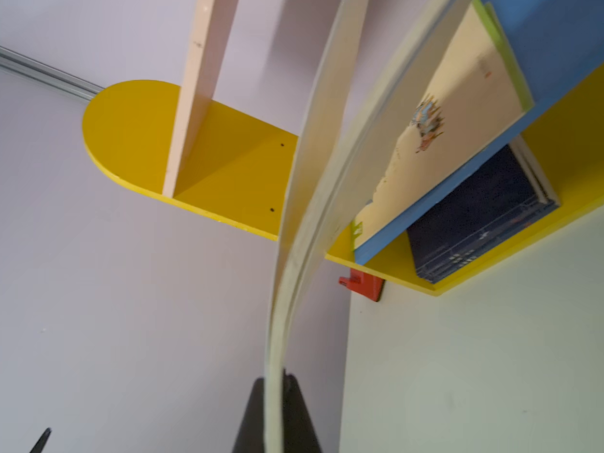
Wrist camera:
What's the camera's distance to the surface at (255, 445)? A rough figure will do.

About 69 millimeters

From where the camera sits, does the surface at (582, 269) lie nearer than the surface at (52, 274)?

Yes

Distance of the surface at (499, 56) from the lens? A rough figure will do.

About 297 millimeters

hey which is further back, the surface at (479, 25) or the surface at (87, 402)

The surface at (87, 402)

Estimate the distance between the camera and the surface at (303, 251). A rough figure will do.

About 90 millimeters

Length of the straight line joining the surface at (87, 402) and the surface at (52, 274)? A rough figure will do.

About 230 millimeters

What's the spatial distance between the surface at (582, 269) and the surface at (479, 25)? A rough figure will do.

About 237 millimeters

